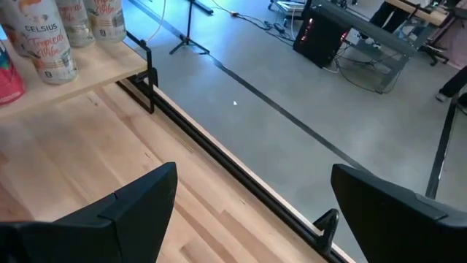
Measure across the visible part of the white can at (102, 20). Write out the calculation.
True size ≈ 5.6 cm
Endpoints: (90, 22), (123, 17)
Size in the image = √((123 - 90)² + (22 - 17)²) = 33 px
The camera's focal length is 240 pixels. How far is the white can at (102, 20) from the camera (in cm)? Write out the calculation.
Distance = focal length · true size / size in the image = 240 · 5.6 / 33 = 40.7 cm
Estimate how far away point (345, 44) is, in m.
3.084
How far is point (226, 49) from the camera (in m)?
2.576
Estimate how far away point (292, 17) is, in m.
3.298
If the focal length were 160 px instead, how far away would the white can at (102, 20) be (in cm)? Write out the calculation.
Distance = focal length · true size / size in the image = 160 · 5.6 / 33 = 27.2 cm
